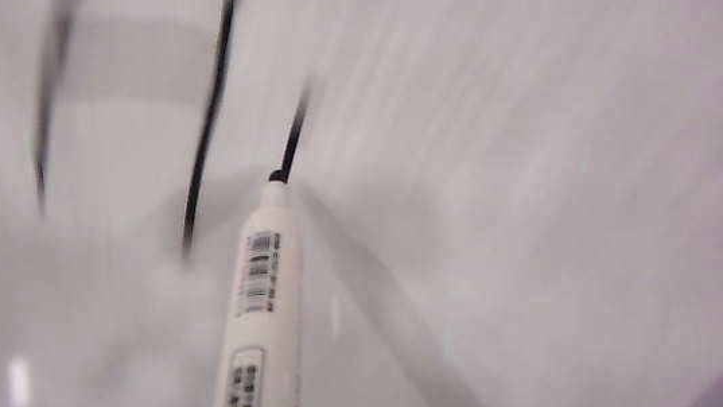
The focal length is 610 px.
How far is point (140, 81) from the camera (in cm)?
17.3
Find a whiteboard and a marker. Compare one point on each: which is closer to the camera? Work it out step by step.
Whiteboard: pixel (536, 128), depth ≈ 15.2 cm
Marker: pixel (256, 369), depth ≈ 10.7 cm
Depths: 10.7 < 15.2
Answer: marker
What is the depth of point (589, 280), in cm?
16.6
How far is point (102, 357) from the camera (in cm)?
22.7
